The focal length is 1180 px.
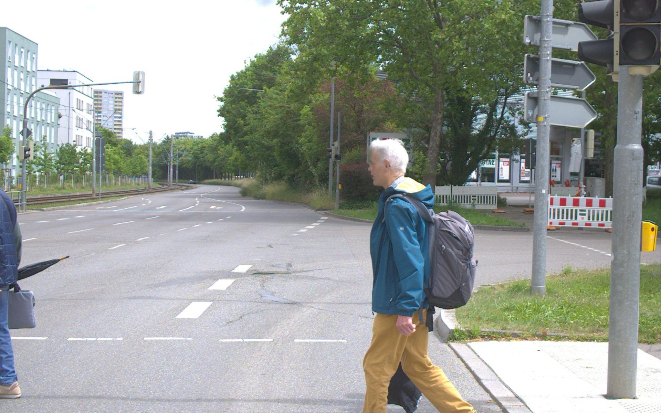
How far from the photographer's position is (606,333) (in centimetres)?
1122

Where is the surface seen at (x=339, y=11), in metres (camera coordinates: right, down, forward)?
(0.39, -6.70, 41.66)

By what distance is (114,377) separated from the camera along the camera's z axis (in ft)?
30.0

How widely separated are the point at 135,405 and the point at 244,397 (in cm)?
79

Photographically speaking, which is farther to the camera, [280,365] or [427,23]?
[427,23]

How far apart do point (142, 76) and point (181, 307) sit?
40.5m

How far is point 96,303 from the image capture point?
1415cm

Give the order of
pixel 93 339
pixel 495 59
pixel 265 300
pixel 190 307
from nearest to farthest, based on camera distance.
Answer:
pixel 93 339, pixel 190 307, pixel 265 300, pixel 495 59

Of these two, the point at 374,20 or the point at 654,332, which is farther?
the point at 374,20

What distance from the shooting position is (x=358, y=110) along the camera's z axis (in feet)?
194

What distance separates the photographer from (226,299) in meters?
14.6

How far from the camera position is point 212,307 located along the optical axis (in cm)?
1377

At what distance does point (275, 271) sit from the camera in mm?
19081

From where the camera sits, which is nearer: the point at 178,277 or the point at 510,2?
the point at 178,277

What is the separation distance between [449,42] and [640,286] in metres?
31.8

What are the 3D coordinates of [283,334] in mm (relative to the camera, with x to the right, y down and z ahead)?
(-448, 1307, 11759)

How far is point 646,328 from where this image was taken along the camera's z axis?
38.0 ft

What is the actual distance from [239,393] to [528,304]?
555 cm

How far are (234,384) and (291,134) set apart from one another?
207 ft

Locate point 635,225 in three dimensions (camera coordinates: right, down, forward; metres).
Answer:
(9.81, 0.73, 37.67)

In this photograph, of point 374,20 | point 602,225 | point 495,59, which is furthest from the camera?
point 374,20

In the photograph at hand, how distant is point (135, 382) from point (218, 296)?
6.09 meters

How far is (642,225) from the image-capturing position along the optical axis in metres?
37.4
